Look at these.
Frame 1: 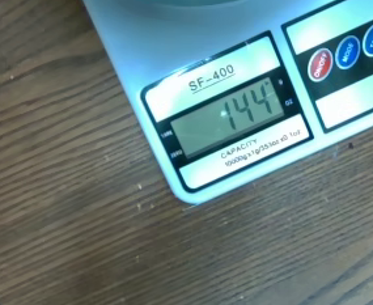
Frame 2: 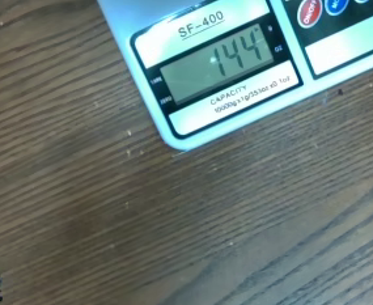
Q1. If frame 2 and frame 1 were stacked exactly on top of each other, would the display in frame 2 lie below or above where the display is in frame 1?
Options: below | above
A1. above

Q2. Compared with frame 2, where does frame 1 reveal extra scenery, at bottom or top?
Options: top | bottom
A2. top

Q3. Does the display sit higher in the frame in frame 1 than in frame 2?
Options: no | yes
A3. no

